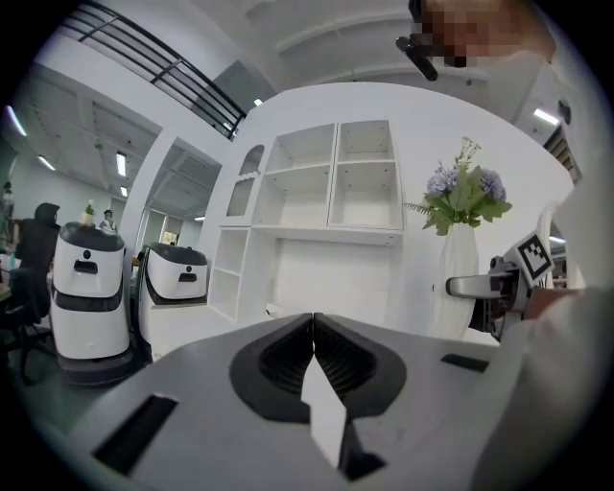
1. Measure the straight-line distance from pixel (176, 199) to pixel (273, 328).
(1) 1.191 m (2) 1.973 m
1
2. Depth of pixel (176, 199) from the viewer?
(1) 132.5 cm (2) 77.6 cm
2
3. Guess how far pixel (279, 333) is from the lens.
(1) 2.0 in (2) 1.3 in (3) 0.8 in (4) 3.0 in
4
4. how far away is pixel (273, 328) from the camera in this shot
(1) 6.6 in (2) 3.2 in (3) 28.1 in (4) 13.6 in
2
